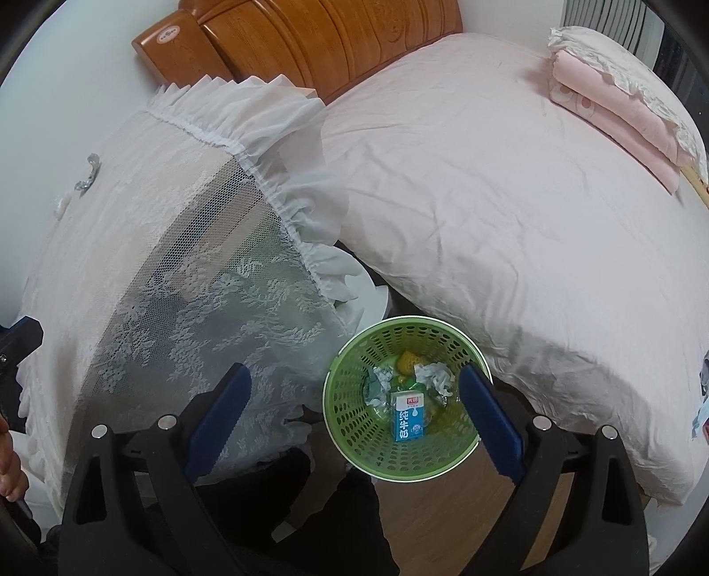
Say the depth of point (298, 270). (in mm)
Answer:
330
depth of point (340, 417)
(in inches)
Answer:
17.5
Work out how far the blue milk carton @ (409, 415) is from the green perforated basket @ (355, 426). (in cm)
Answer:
12.7
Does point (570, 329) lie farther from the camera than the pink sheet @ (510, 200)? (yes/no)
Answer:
No
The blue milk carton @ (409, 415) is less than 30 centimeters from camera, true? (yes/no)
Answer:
No
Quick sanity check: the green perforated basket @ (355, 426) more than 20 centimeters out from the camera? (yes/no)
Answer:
Yes
